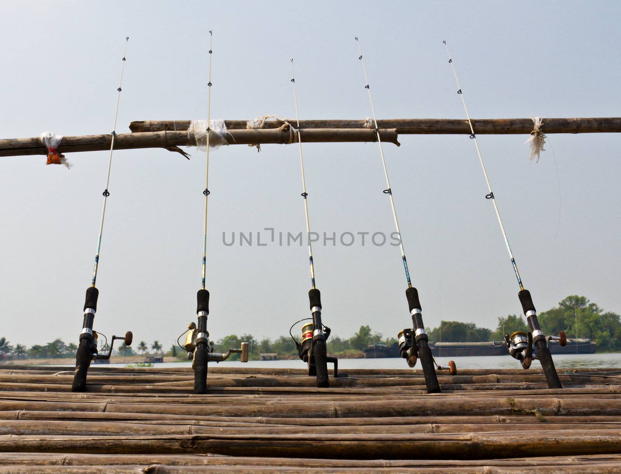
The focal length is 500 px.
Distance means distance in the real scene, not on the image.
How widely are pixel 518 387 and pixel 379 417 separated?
8.09 feet

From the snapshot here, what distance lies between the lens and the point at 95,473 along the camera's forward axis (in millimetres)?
2797

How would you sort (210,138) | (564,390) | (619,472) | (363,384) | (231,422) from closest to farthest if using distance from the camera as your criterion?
1. (619,472)
2. (231,422)
3. (564,390)
4. (363,384)
5. (210,138)

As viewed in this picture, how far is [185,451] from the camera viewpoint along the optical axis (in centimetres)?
326

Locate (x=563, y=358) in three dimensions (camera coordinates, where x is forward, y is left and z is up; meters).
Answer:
(41.75, -21.28, -10.19)

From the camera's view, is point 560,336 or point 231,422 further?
point 560,336

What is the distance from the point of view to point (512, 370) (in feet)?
23.0

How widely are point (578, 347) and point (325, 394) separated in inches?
3089

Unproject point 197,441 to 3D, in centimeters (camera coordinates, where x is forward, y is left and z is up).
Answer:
(328, 75, -135)

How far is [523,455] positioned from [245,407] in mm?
2180

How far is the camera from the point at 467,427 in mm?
3682

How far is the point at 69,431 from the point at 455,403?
3.03 meters

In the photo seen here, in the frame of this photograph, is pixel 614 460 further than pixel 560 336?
No

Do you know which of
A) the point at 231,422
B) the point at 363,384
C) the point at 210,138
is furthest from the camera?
the point at 210,138

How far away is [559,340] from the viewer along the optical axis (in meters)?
6.06

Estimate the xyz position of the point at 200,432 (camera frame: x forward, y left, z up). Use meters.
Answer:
(3.43, 0.76, -1.35)

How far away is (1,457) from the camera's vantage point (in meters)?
3.03

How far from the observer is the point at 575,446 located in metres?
3.35

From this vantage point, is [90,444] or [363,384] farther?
[363,384]

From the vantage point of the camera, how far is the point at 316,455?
328cm

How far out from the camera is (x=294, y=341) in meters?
6.50

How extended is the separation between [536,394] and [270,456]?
2771 millimetres

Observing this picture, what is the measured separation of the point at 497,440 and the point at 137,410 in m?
2.86
